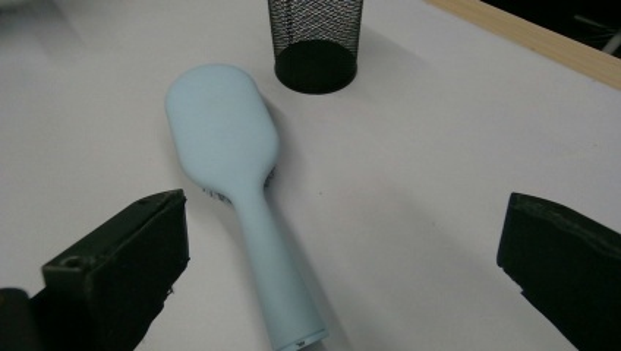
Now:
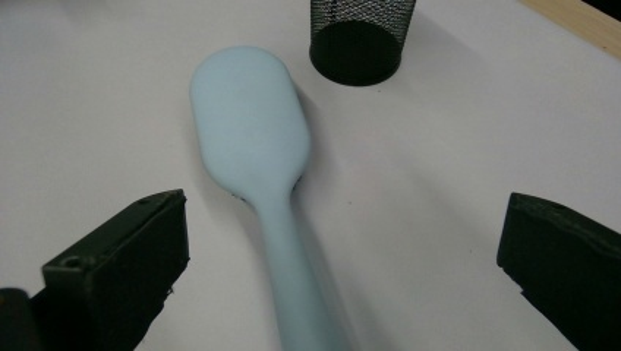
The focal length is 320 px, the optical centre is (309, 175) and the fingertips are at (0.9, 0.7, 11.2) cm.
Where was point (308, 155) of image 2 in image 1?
[278, 154]
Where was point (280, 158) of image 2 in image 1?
[251, 155]
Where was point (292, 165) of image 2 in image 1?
[262, 161]
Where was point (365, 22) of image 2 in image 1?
[320, 40]
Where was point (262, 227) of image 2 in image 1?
[239, 217]
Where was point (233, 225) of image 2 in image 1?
[214, 224]
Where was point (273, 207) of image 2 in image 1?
[248, 198]
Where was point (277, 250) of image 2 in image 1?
[254, 235]
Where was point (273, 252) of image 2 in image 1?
[250, 237]
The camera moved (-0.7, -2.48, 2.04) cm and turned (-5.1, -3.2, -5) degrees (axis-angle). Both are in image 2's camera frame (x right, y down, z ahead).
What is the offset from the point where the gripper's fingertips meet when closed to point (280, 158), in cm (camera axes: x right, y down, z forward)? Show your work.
Same point in image 1: (251, 155)
Lens distortion: small
Without the rotation = (251, 155) rotated by (5.1, 3.2, 5) degrees = (272, 122)
Parallax in y = 122 - 158 = -36 px
Pixels from centre = 122 - 175 = -53 px
Depth = (focal length * move down - pixels from centre * move ahead) / parallax = (320 * (-2.48) - (-53) * 2.04) / (-36) = (-793.6 - (-108.12)) / (-36) = -685.48 / (-36) = 19.0 cm
Right of the camera = (x - centre x) * depth / focal length = (280 - 309) * 19.0 / 320 = -1.7 cm
Down from the camera = (y - centre y) * depth / focal length = (158 - 175) * 19.0 / 320 = -1.0 cm
From the fingertips = (right, down, depth) - fingertips = (-1.7, -1.0, 19.0) - (0.9, 0.7, 11.2) = (-2.6, -1.7, 7.8) cm
If I closed now, would that point be between the fingertips? no
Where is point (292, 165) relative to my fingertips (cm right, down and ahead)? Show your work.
Same point in image 1: (262, 161)
Lens distortion: small
Without the rotation = (262, 161) rotated by (5.1, 3.2, 5) degrees = (282, 129)
Parallax in y = 129 - 165 = -36 px
Pixels from centre = 129 - 175 = -46 px
Depth = (focal length * move down - pixels from centre * move ahead) / parallax = (320 * (-2.48) - (-46) * 2.04) / (-36) = (-793.6 - (-93.84)) / (-36) = -699.76 / (-36) = 19.4 cm
Right of the camera = (x - centre x) * depth / focal length = (292 - 309) * 19.4 / 320 = -1.0 cm
Down from the camera = (y - centre y) * depth / focal length = (165 - 175) * 19.4 / 320 = -0.6 cm
From the fingertips = (right, down, depth) - fingertips = (-1.0, -0.6, 19.4) - (0.9, 0.7, 11.2) = (-1.9, -1.3, 8.2) cm
If I closed now, would that point be between the fingertips? no
